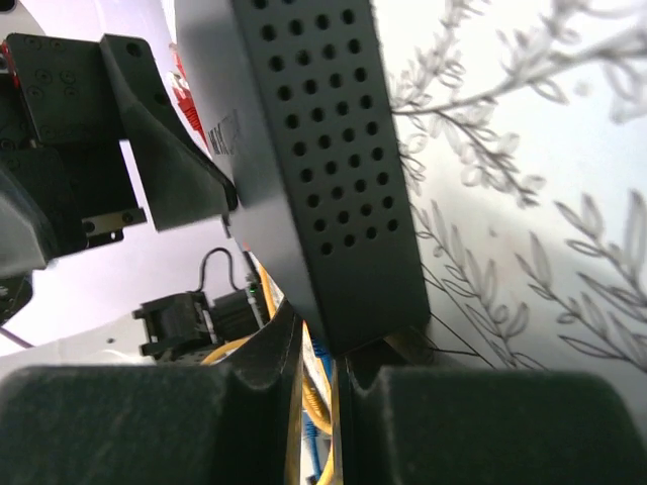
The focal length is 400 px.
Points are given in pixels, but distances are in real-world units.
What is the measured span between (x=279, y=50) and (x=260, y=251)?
7.8cm

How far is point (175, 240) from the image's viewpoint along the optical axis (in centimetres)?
75.4

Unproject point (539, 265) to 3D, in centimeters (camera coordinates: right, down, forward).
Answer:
(3.0, 0.3, 5.5)

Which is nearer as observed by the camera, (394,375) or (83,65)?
(394,375)

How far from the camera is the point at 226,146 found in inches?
5.29

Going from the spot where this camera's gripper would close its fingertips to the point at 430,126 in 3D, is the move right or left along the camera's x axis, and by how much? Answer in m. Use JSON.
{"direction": "right", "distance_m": 0.020}

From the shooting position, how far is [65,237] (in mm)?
184

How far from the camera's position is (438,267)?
0.081m

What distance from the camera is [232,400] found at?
3.4 centimetres

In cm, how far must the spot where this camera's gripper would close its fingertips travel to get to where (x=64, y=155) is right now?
14.9

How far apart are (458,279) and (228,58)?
0.065 m

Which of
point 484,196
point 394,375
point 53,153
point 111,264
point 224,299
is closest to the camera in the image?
point 394,375

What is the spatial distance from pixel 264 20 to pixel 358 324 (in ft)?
0.203

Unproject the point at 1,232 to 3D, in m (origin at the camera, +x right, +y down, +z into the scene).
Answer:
(-0.096, -0.004, 0.117)

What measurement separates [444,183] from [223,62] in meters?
0.057

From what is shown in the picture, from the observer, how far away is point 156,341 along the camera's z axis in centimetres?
44.3

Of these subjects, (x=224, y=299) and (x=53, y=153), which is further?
(x=224, y=299)

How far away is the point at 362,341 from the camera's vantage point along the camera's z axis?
88mm

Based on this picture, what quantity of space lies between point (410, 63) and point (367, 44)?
11mm

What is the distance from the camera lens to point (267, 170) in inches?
3.37

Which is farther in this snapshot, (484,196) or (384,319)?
(384,319)

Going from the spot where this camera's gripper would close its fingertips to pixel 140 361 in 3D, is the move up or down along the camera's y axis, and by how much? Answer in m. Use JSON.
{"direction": "down", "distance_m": 0.105}

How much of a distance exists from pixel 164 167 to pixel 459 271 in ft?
0.500

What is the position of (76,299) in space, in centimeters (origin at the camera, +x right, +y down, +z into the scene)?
(-45.2, 9.6, 71.8)

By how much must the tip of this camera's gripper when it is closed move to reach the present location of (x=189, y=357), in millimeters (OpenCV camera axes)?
(-151, 106, 301)

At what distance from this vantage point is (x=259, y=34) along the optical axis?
68 mm

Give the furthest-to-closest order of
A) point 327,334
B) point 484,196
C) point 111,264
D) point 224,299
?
point 111,264
point 224,299
point 327,334
point 484,196
